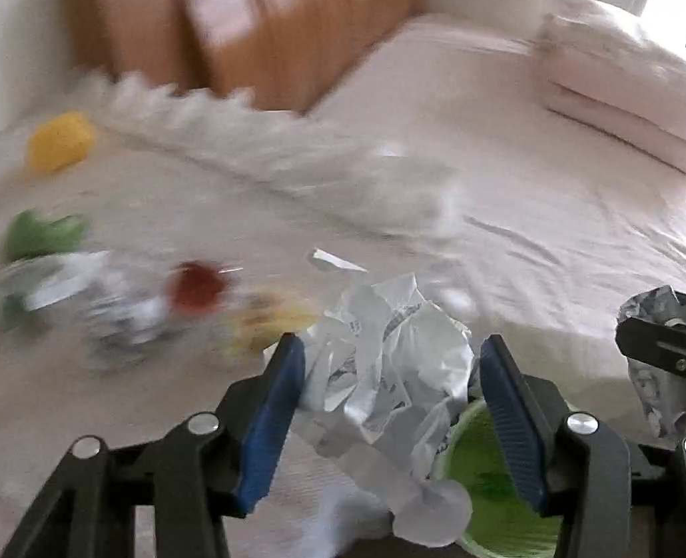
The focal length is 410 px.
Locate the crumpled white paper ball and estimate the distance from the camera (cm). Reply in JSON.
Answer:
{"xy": [390, 382], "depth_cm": 11.8}

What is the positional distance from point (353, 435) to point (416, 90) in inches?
43.55

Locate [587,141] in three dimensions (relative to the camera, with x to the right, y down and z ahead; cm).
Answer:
(72.2, -40.6, 101.3)

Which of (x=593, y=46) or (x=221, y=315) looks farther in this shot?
(x=593, y=46)

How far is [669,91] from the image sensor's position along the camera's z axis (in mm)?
812

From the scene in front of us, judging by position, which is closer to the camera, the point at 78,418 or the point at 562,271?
the point at 78,418

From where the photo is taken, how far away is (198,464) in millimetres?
71

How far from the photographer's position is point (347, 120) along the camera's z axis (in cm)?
92.8

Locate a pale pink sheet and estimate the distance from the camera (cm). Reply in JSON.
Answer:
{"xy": [565, 214], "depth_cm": 81.9}

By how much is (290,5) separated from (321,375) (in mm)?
817

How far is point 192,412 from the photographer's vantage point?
0.24 metres

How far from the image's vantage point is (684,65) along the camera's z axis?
31.29 inches

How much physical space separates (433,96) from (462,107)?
3.41 inches

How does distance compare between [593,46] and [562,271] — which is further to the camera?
[593,46]

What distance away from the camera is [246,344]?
0.24 meters

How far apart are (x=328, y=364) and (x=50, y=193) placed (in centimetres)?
39.5

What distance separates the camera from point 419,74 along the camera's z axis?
43.22 inches

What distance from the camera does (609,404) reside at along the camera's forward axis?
1.995 ft

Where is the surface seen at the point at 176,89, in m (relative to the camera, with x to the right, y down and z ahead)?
(-0.269, -0.288, 0.555)
